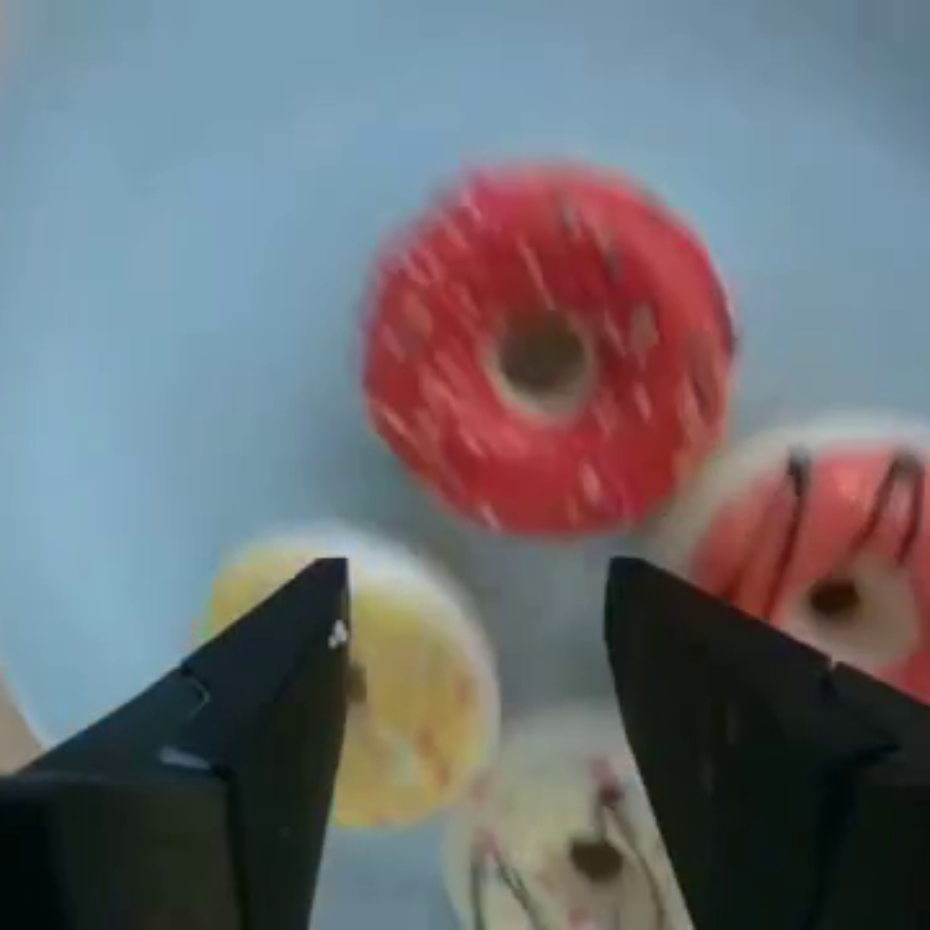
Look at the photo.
Question: Would a straight-line move of 0.62 in from the gripper's fingertips be enough to reach the red mini donut @ (548, 326)? Return a boolean.
Answer: false

Question: Which direction in the image, down or up, should the yellow mini donut @ (422, 727) be moved toward the red mini donut @ (548, 326)?
Answer: up

